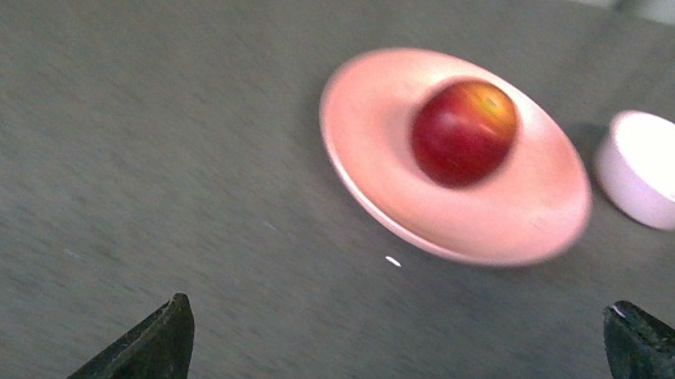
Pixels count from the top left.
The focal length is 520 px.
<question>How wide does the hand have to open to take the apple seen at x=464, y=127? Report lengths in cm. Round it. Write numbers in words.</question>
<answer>eight centimetres</answer>
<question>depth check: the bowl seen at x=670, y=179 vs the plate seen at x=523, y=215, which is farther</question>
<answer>the bowl</answer>
